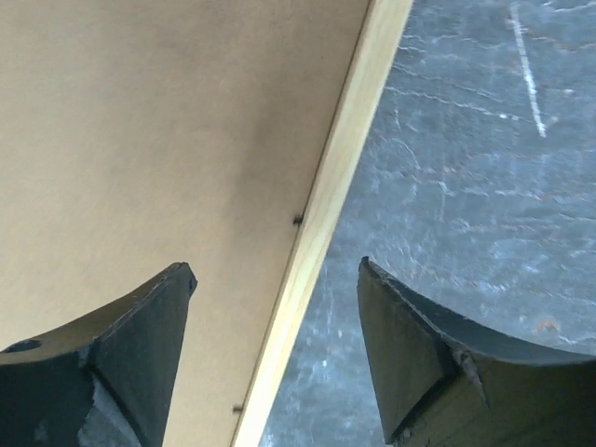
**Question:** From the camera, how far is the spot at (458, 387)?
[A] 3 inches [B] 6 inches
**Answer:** [A] 3 inches

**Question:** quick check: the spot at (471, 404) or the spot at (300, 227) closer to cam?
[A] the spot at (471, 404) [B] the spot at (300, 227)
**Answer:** [A] the spot at (471, 404)

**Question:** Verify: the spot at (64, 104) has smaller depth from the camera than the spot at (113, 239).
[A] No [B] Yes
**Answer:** [B] Yes

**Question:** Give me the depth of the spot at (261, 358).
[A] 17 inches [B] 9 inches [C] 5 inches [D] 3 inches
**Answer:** [B] 9 inches

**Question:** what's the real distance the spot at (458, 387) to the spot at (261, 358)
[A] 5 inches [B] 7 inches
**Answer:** [B] 7 inches

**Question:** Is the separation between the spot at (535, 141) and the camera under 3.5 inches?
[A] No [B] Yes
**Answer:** [A] No

